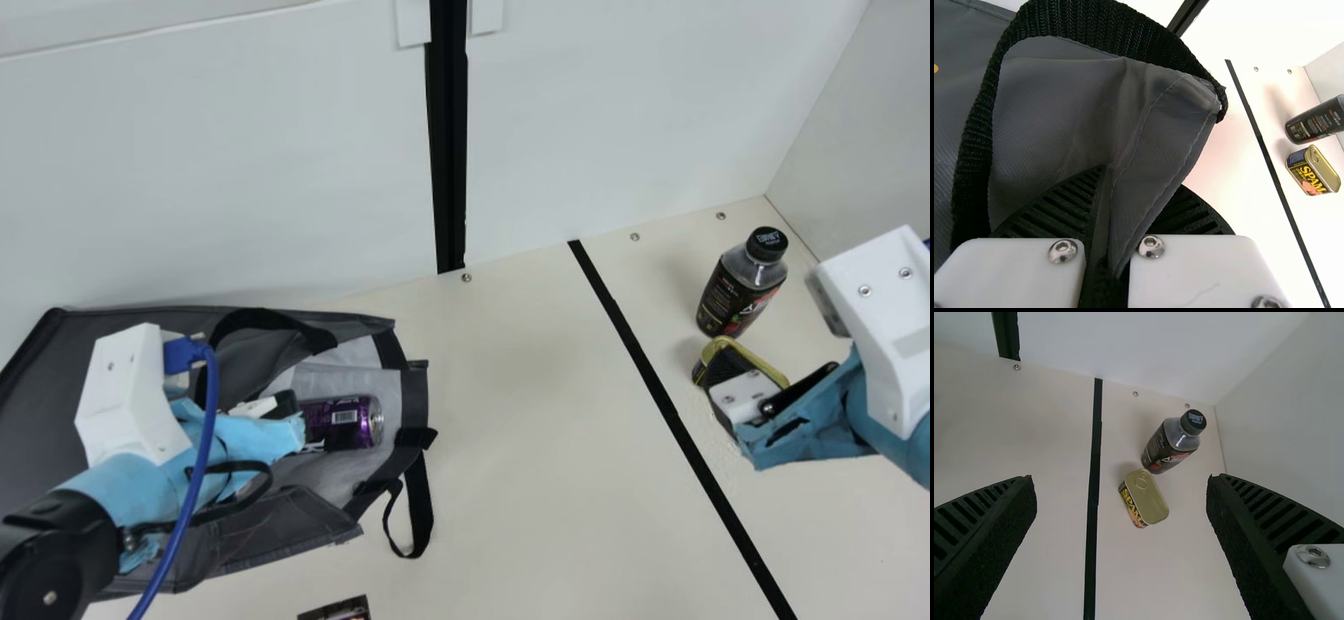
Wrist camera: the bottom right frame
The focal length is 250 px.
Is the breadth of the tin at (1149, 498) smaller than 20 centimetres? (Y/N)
Y.
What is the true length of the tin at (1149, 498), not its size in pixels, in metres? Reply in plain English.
Based on the photo, the length of the tin at (1149, 498) is estimated at 0.099 metres.
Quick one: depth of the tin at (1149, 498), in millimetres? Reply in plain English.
The estimated depth of the tin at (1149, 498) from the camera is 444 millimetres.
